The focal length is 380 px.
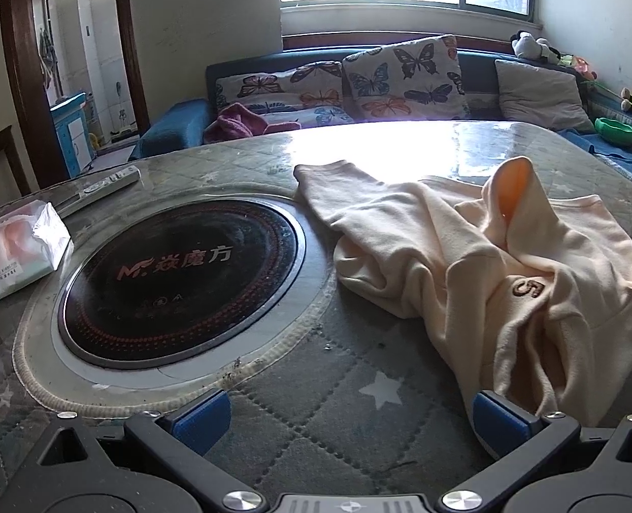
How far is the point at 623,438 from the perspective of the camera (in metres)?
0.060

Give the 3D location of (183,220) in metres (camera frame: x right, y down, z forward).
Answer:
(-0.139, -0.039, 0.376)

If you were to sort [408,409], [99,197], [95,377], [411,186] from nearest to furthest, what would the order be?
[408,409], [95,377], [411,186], [99,197]

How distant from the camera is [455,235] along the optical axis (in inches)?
8.23

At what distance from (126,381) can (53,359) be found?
8.3 centimetres

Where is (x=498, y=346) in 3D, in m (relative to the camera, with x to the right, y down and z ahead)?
(0.083, 0.040, 0.153)

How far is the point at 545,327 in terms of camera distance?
0.520 ft

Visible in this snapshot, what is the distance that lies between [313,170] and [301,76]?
1447 millimetres

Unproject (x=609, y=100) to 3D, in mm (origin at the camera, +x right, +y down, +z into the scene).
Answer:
(1712, -1018, 1602)

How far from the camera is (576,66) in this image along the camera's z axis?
177.3 centimetres

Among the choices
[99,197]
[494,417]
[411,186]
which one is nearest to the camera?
[494,417]

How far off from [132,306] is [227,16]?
1866mm

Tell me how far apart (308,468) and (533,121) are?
2.063m

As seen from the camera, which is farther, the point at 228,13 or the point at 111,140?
the point at 111,140

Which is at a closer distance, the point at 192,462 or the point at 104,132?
the point at 192,462

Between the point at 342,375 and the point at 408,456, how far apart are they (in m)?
0.060

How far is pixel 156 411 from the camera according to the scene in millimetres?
187

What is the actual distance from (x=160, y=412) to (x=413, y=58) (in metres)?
1.878

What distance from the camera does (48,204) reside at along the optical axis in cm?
34.3

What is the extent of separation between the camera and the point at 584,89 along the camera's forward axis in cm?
173.9

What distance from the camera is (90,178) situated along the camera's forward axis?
0.554 m

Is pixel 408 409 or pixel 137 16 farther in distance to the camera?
pixel 137 16

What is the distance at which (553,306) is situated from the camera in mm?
160
